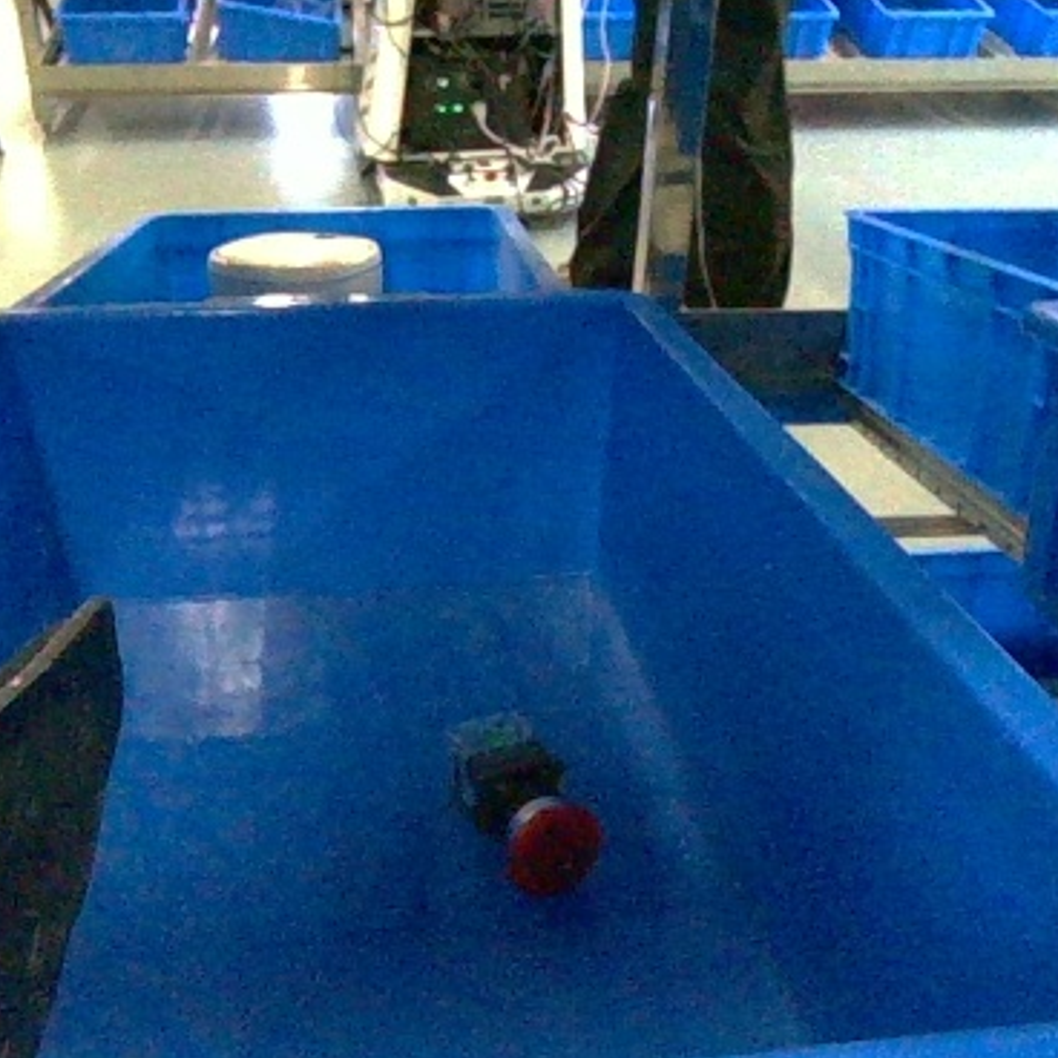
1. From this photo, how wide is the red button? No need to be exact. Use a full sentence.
To fit around the red button, the fingers should spread 0.03 m.
